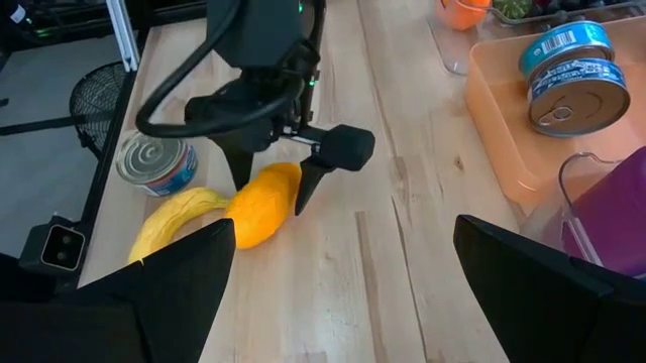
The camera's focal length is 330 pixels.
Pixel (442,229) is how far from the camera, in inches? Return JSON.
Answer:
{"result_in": 13.6}
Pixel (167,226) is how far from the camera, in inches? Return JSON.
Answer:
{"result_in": 14.1}
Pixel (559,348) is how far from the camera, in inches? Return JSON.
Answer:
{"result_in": 2.6}
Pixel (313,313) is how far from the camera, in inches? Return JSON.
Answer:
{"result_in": 12.6}
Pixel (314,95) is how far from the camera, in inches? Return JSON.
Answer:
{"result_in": 18.1}
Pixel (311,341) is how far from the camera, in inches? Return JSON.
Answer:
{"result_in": 12.1}
